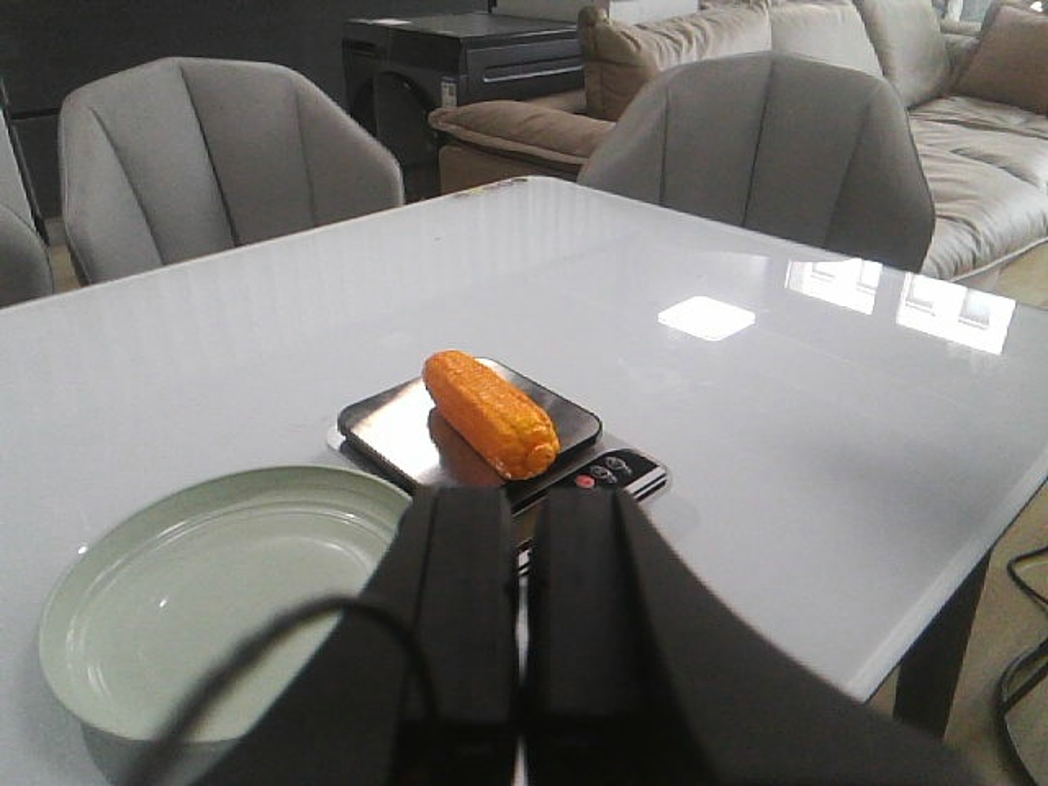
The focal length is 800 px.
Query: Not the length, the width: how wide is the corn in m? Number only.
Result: 0.045
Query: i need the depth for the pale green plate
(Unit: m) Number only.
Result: 0.437
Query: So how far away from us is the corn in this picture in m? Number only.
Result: 0.490
